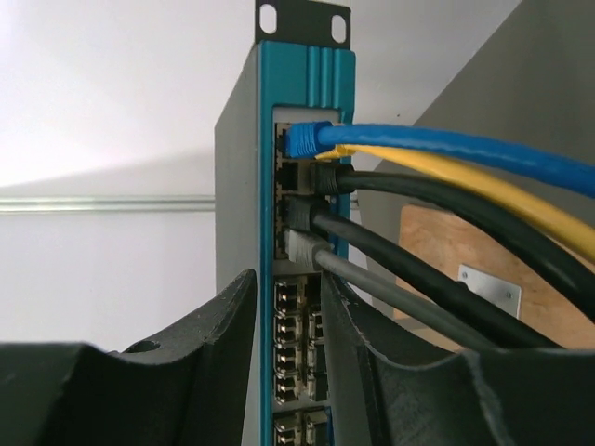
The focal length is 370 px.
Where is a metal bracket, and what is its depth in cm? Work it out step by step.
Location: (304, 20)
Edges: (255, 20), (350, 25)
Apparent size = √((350 − 255)² + (25 − 20)²) = 95 px
Actual size ≈ 4.4 cm
Depth = focal length × actual size / apparent size = 370 × 4.4 / 95 = 17.1 cm
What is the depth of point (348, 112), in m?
0.17
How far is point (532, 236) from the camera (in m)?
0.08
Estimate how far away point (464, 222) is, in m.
0.46
